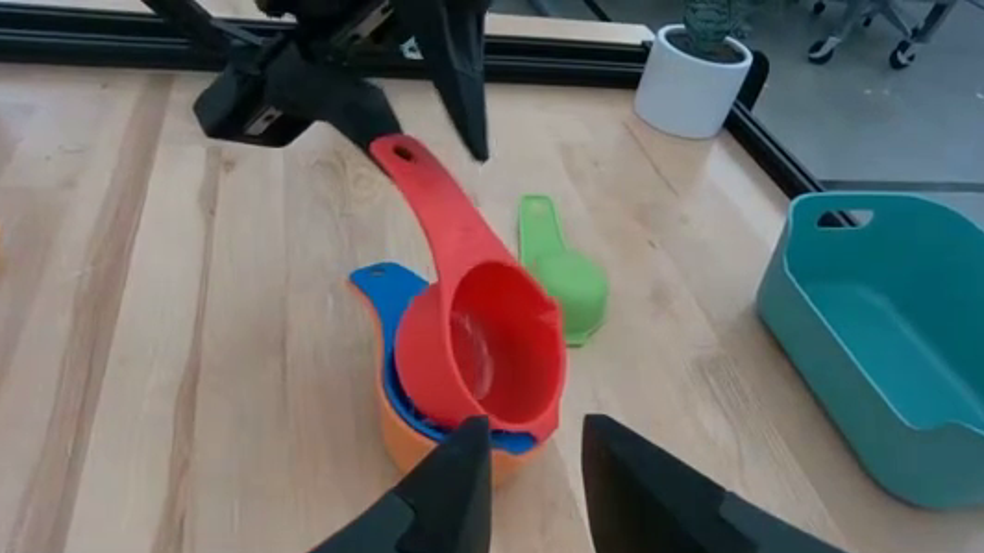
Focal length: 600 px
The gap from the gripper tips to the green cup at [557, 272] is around eleven inches.
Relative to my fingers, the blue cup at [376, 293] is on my left.
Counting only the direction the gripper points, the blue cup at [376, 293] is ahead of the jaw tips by eight inches.
